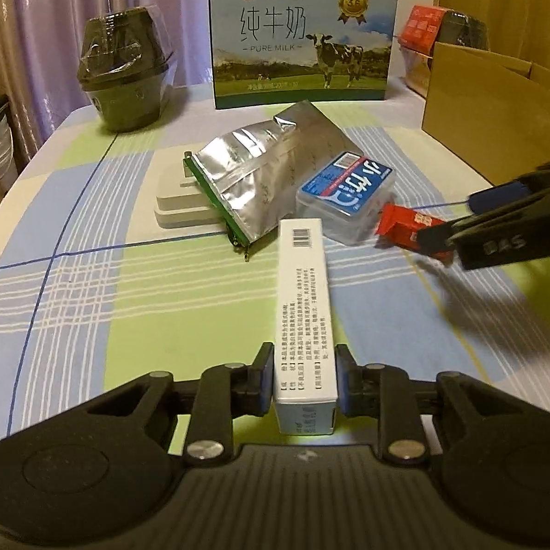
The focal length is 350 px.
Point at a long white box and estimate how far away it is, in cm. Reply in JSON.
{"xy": [303, 306], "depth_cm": 15.8}
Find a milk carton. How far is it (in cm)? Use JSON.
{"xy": [302, 43], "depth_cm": 41.7}
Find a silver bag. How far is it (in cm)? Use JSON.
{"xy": [262, 168], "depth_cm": 25.8}
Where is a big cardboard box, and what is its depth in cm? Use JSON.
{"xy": [512, 108], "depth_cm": 27.3}
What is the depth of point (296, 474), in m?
0.055
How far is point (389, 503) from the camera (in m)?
0.046
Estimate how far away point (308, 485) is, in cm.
5.2
